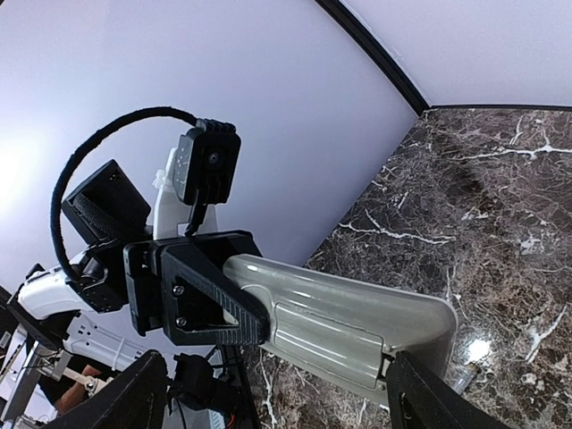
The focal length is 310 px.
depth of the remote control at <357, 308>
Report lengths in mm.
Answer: About 109 millimeters.
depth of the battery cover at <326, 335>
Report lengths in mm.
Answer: About 117 millimeters.
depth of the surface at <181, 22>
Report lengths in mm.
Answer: About 514 millimeters.
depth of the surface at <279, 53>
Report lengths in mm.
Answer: About 582 millimeters.
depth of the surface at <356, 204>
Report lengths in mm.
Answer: About 645 millimeters.
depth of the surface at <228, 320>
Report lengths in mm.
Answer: About 170 millimeters.
